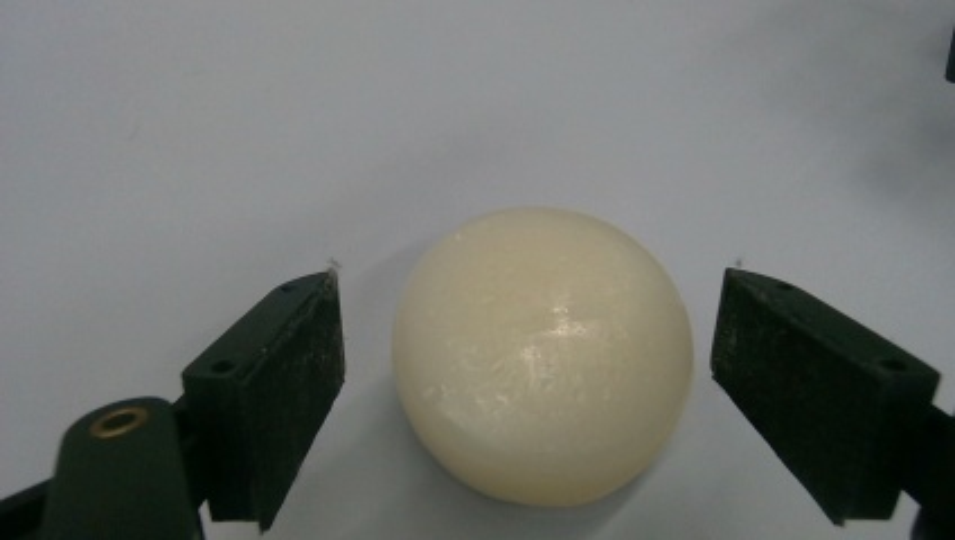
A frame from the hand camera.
[request] Edge to edge, how wide is the cream ball at (541, 343)?
1. 0.062 m
2. 0.035 m
3. 0.111 m
[reply] 1
